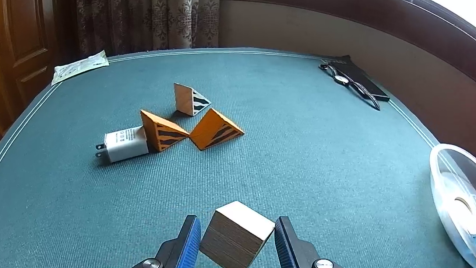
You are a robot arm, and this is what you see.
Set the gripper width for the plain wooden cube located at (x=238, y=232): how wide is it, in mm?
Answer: Around 30 millimeters
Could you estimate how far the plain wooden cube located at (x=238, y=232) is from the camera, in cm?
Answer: Around 10.9 centimeters
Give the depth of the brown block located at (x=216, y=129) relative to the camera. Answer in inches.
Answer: Around 9.2 inches
